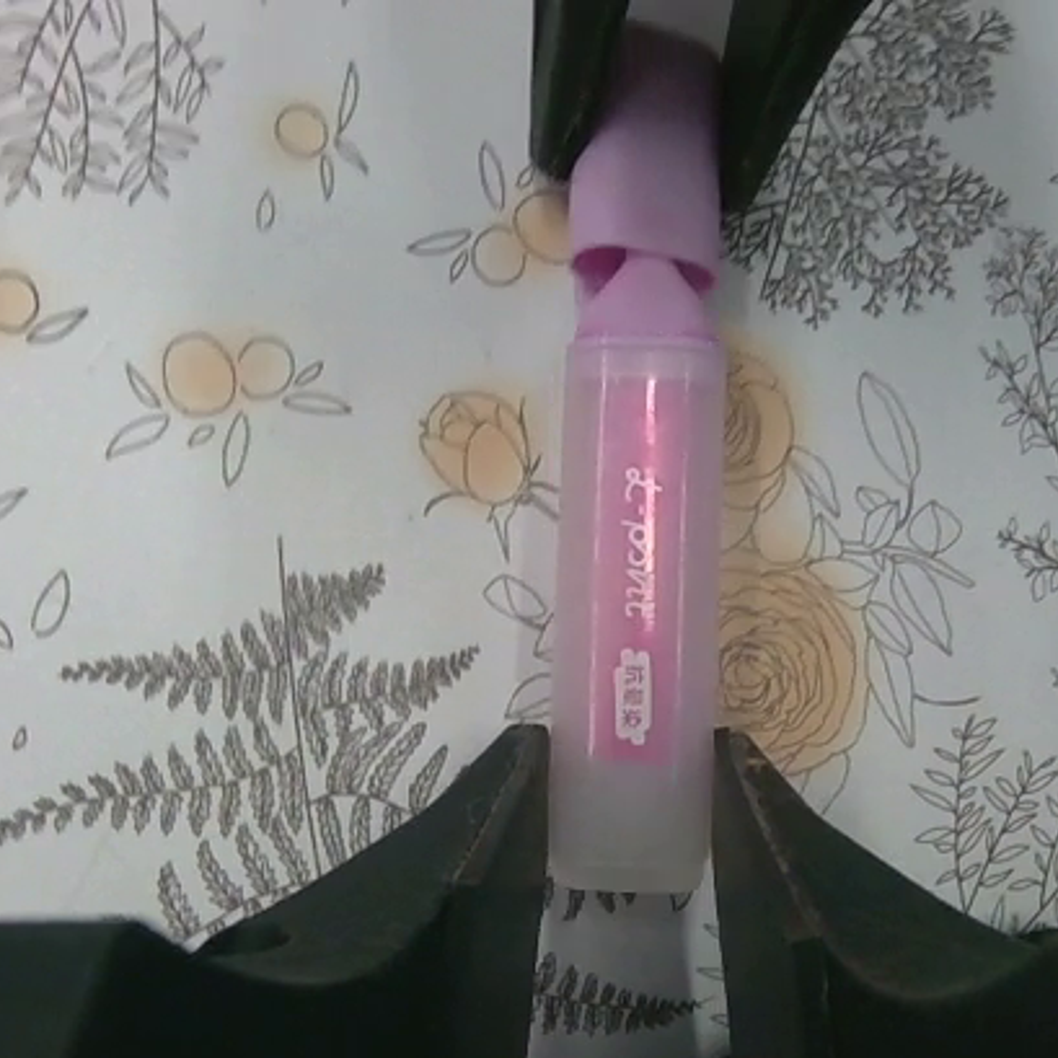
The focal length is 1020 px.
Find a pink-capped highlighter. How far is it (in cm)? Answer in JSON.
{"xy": [637, 666], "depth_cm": 14.1}
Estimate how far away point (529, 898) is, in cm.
11.3
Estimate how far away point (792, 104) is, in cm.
14.2
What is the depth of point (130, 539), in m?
0.153
